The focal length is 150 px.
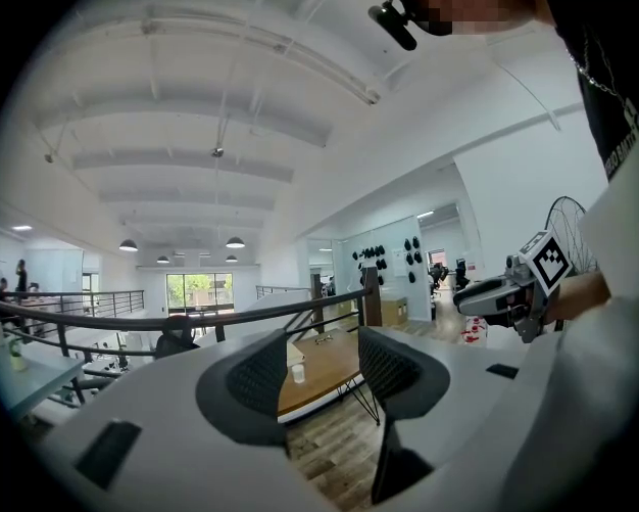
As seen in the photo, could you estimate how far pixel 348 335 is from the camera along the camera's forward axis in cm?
115.2

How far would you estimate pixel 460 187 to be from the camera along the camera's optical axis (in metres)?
2.191

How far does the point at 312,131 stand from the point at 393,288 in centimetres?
383.7

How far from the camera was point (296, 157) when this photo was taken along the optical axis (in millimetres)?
3000

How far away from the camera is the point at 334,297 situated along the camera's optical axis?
1495mm

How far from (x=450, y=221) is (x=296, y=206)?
616.6 cm

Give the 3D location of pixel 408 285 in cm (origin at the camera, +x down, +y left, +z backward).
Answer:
(69.4, -207.7, -326.1)

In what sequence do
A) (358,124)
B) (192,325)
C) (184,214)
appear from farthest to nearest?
(184,214)
(358,124)
(192,325)

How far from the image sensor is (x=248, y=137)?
7.403 feet

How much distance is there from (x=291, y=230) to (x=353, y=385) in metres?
3.222

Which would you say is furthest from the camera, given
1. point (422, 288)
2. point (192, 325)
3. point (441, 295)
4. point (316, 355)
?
point (441, 295)

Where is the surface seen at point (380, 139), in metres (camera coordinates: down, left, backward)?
(-1.426, -0.733, -1.545)

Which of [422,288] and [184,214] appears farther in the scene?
[184,214]

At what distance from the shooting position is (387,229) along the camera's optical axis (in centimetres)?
374.3

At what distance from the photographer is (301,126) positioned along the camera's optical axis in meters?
2.153

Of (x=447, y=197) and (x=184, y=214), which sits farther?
(x=184, y=214)

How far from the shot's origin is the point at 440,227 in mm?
5492

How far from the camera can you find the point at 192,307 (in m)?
4.806

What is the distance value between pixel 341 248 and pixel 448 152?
4.204 metres

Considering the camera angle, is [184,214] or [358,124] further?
[184,214]

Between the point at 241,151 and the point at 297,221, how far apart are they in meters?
1.891

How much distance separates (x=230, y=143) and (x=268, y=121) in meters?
0.990

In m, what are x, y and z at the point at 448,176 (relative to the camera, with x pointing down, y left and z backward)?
(-1.604, -2.576, -2.332)
